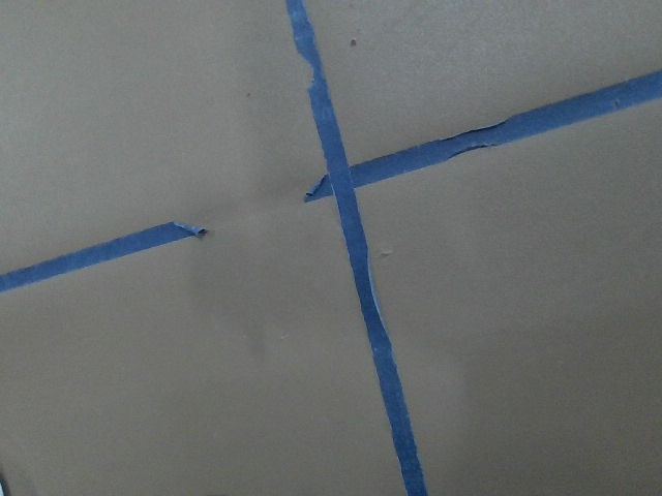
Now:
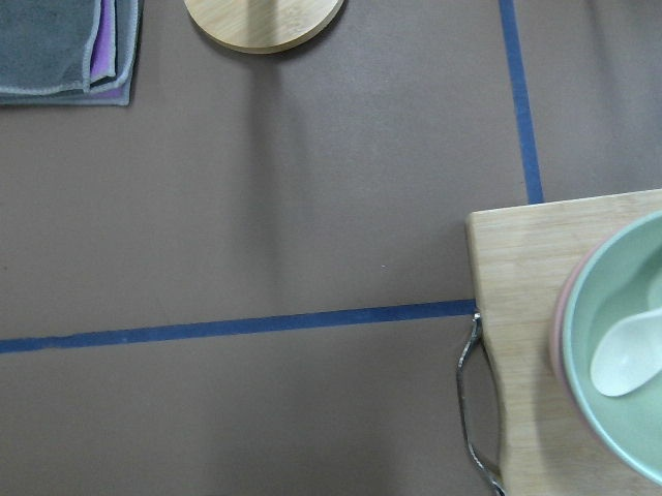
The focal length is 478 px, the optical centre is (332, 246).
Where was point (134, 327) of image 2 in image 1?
[623, 79]
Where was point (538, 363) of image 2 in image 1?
out of view
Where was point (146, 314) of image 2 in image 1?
[641, 51]
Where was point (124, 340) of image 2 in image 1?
[607, 107]
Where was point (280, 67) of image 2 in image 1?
out of view
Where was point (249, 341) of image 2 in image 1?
out of view
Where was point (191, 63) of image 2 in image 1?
out of view
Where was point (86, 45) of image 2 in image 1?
out of view
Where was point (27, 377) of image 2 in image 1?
[435, 208]
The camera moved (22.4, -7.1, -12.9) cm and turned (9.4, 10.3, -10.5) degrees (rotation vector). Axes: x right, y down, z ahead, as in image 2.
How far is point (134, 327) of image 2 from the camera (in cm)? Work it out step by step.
Match in image 1: (623, 79)
Lens distortion: small
Without the rotation = (623, 79) rotated by (-9.4, -10.3, 10.5) degrees = (524, 214)
Parallax in x = 524 - 134 = 390 px
Pixels from centre = 524 - 332 = 192 px
Depth = (focal length * move right - pixels from centre * move ahead) / parallax = (478 * 22.4 - 192 * (-12.9)) / 390 = (10707.2 - (-2476.8)) / 390 = 13184 / 390 = 33.8 cm
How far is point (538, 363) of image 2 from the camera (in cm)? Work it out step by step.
Match in image 1: out of view, so can't triangulate
Depth by eye ~ 29.2 cm
